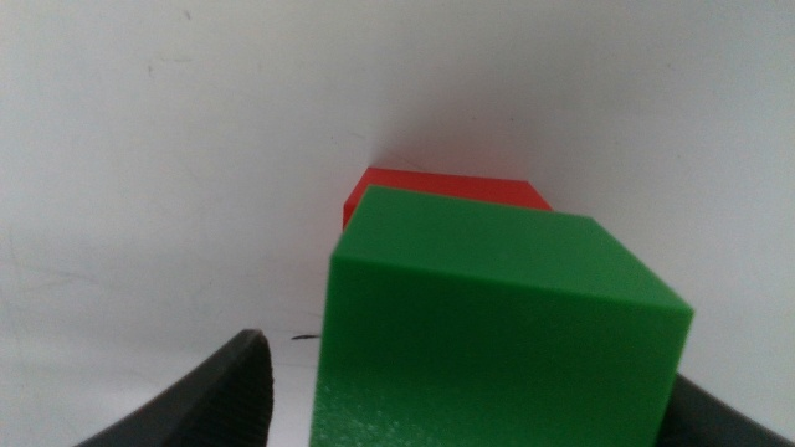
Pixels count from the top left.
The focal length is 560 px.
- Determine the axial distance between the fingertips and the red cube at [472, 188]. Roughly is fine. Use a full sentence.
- Counting only the direction the gripper points, the red cube at [472, 188] is ahead of the jaw tips by 5cm.
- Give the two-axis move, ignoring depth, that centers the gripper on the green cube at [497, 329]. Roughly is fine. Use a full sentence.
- For the TCP to aim directly at the green cube at [497, 329], the required in-plane correction is 1cm right and 3cm up.
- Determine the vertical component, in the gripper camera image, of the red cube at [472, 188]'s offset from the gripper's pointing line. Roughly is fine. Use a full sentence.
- The up/down offset of the red cube at [472, 188] from the tool axis, in the tool frame, is 3cm up.
